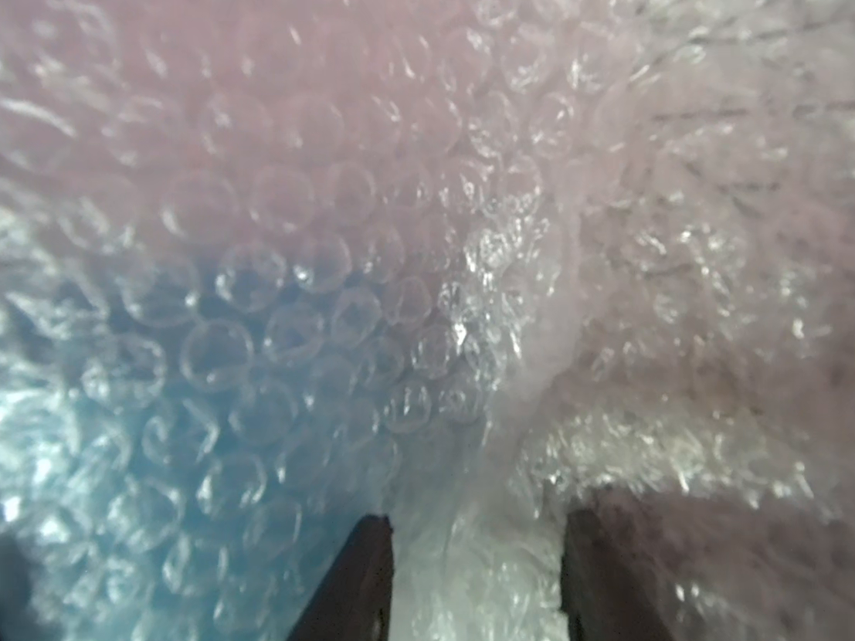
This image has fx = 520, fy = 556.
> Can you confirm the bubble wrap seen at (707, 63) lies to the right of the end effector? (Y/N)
Y
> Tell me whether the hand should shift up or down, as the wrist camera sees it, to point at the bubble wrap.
up
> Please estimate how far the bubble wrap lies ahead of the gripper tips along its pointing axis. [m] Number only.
0.018
